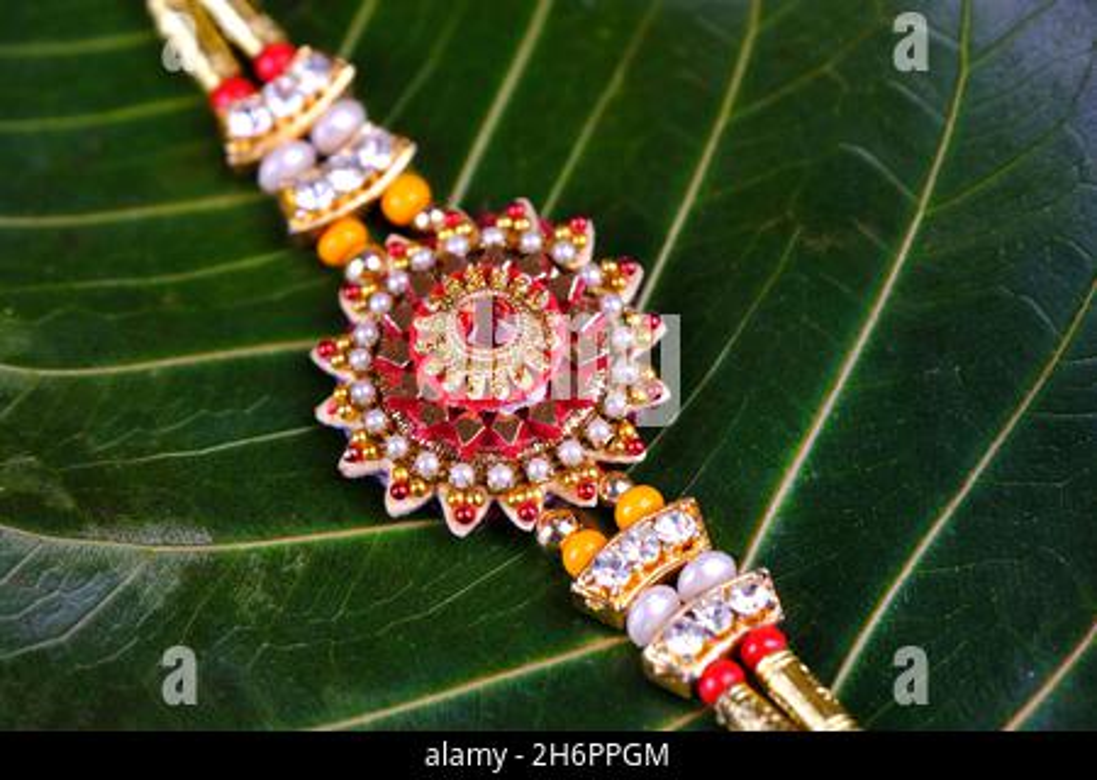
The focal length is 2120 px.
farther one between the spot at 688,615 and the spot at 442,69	spot at 442,69
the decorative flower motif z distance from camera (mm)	193
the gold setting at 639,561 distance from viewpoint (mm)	184
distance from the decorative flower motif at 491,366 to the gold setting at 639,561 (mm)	23
